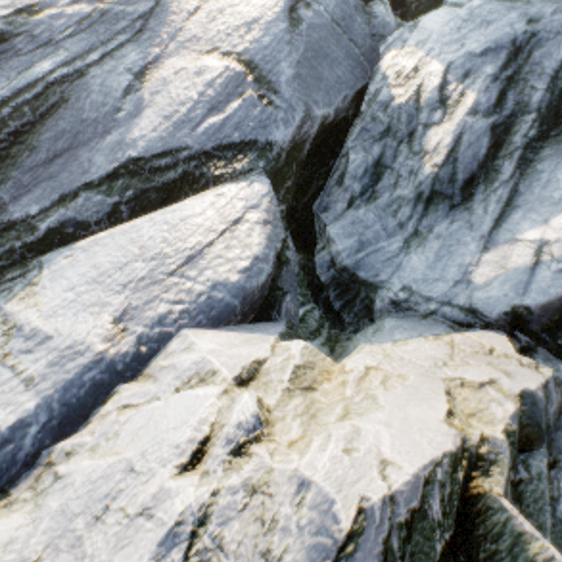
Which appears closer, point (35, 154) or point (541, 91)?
point (541, 91)

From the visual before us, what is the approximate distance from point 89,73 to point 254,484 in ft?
27.2

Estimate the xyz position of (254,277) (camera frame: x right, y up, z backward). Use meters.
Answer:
(-0.26, 0.09, -6.35)

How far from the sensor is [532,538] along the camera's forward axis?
3.83m

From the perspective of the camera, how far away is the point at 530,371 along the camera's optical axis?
576 cm

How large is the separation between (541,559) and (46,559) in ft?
10.2

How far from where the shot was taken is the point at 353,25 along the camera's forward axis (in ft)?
33.9

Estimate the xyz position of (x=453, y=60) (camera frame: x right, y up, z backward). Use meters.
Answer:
(2.67, 3.42, -8.93)

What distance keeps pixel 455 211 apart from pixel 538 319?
6.21 feet

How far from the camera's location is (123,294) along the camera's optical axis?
6.67 m

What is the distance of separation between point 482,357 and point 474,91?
13.8ft

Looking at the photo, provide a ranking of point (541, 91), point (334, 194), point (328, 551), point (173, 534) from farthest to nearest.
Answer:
point (334, 194)
point (541, 91)
point (173, 534)
point (328, 551)

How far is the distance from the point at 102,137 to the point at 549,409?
708 centimetres

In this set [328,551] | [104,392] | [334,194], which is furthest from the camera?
[334,194]

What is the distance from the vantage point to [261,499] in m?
3.75

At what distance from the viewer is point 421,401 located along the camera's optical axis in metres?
4.74

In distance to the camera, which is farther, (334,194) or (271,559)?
(334,194)

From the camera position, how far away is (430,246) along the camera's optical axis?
7.91 meters

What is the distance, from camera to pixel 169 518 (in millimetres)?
3972

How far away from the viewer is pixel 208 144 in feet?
26.8

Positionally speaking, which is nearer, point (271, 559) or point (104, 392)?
point (271, 559)

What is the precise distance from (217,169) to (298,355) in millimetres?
3395

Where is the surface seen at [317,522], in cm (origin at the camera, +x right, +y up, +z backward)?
(19, -118, -334)
